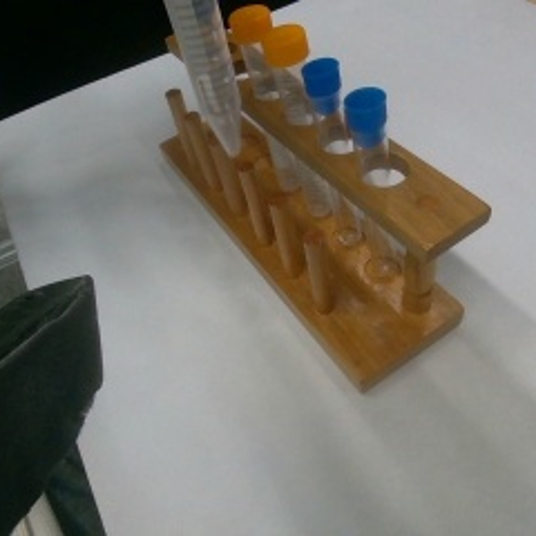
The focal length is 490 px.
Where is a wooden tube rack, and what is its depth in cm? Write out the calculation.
Location: (374, 318)
Edge pixels: (242, 82), (449, 329)
Span in the image = sqrt((449 - 242)^2 + (329 - 82)^2) = 322 px
Actual span ≈ 17.3 cm
Distance from the camera = focal length * actual span / span in the image = 490 * 17.3 / 322 = 26.3 cm
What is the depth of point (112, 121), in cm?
42.2
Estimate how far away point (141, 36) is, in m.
1.010
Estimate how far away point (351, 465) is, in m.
0.218
